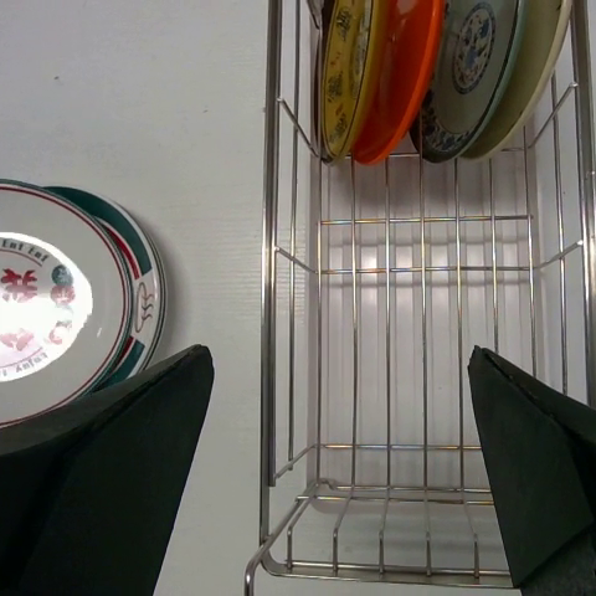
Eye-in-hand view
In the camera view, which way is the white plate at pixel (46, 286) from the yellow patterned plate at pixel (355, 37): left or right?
left
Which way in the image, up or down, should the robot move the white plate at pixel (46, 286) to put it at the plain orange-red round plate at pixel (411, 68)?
up
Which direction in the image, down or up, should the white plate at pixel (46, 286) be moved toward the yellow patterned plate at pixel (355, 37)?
up
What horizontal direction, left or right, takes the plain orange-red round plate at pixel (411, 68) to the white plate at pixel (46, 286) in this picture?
left
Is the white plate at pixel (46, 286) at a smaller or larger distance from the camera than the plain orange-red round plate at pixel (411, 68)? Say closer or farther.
farther
